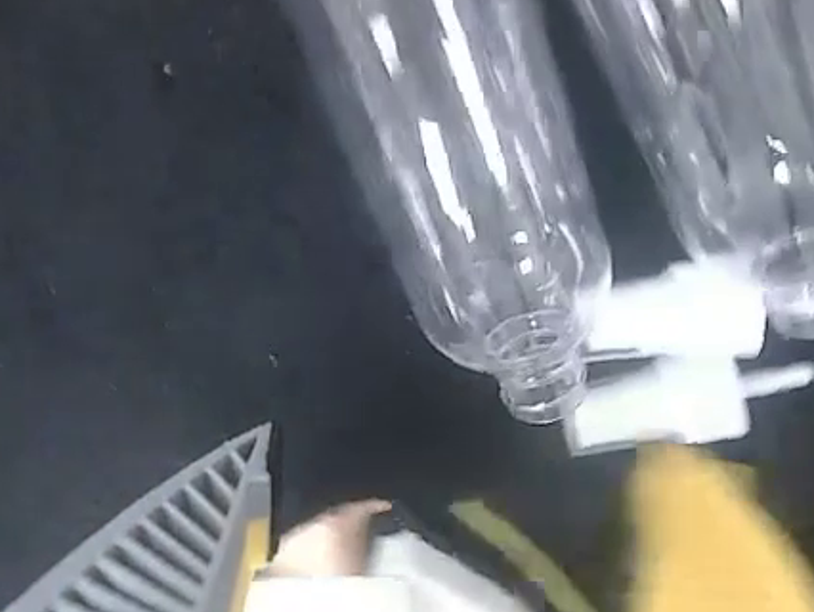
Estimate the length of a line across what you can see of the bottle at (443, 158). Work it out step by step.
True span ≈ 4.6 cm
Opposite edges: (365, 194), (564, 105)
Span in pixels = √((564 − 365)² + (194 − 105)²) = 218 px
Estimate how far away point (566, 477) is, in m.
0.234
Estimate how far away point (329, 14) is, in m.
0.170
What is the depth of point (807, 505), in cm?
23.9
